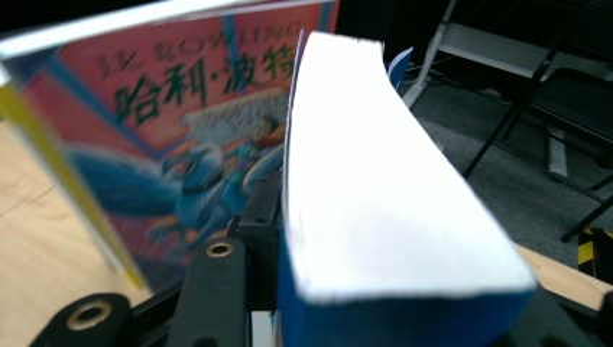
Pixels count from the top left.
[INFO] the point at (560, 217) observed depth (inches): 50.5
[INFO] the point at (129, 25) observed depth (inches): 5.6
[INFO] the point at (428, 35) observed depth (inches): 67.8
